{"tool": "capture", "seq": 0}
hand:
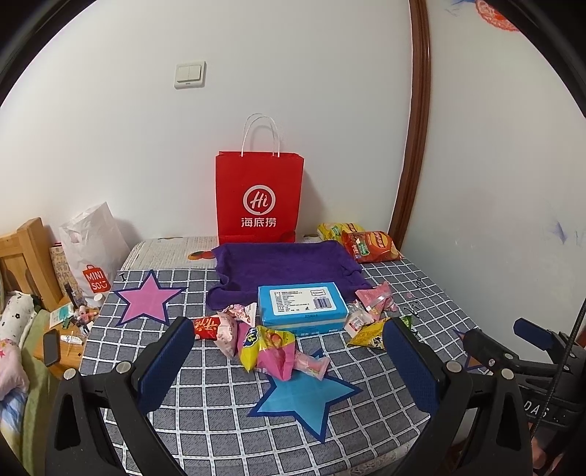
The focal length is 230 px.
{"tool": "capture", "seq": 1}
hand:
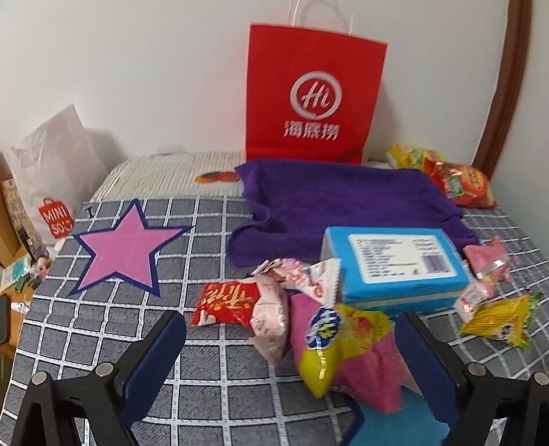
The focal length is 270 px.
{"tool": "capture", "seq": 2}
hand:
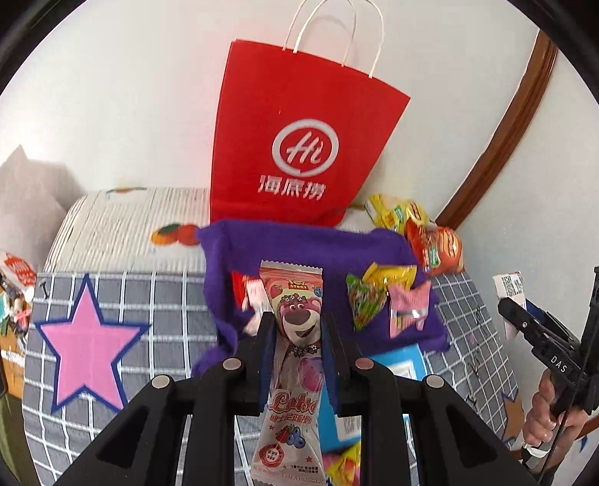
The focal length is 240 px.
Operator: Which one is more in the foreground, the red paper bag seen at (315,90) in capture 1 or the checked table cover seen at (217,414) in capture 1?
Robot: checked table cover
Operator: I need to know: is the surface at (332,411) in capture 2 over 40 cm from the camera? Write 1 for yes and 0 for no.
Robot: 0
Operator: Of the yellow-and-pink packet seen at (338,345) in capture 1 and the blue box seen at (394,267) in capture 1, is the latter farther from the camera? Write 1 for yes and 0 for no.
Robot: 1
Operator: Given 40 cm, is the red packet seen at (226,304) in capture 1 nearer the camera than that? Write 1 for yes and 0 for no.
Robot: 1
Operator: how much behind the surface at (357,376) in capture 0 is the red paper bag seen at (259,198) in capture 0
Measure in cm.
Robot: 25.4
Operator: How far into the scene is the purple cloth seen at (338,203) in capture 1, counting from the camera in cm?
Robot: 41.9
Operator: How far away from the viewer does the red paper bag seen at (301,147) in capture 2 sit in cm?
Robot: 27.8
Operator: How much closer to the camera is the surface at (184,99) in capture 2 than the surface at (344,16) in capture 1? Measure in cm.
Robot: 12.8
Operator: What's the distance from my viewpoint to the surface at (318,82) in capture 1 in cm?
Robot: 39.0
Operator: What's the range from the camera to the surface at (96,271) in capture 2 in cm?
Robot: 23.0
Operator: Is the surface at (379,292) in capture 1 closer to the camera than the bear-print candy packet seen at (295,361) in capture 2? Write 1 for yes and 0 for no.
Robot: 0
